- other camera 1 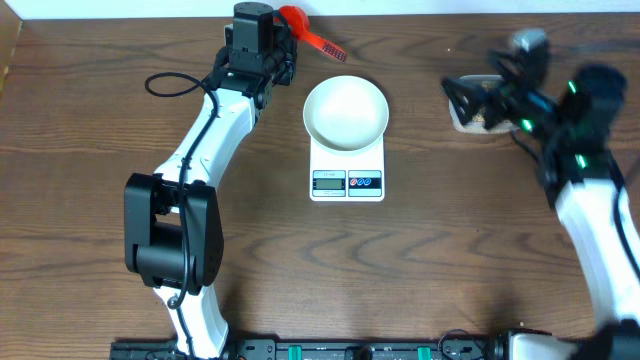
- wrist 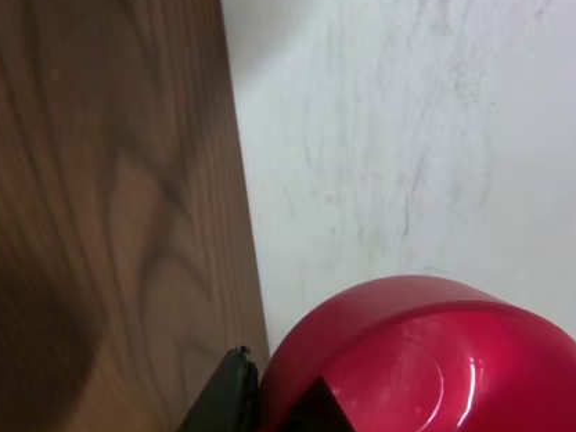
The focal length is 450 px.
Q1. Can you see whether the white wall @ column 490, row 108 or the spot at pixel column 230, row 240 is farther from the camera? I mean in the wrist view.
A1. the spot at pixel column 230, row 240

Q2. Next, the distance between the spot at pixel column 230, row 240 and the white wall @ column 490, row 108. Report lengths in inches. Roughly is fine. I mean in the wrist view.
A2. about 9 in

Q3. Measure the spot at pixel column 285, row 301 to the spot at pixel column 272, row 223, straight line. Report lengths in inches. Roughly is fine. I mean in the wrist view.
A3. about 4 in

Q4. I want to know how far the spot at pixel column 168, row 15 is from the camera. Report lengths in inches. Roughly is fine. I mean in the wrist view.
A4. about 10 in

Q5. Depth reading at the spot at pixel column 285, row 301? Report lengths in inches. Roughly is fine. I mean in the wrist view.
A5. about 18 in

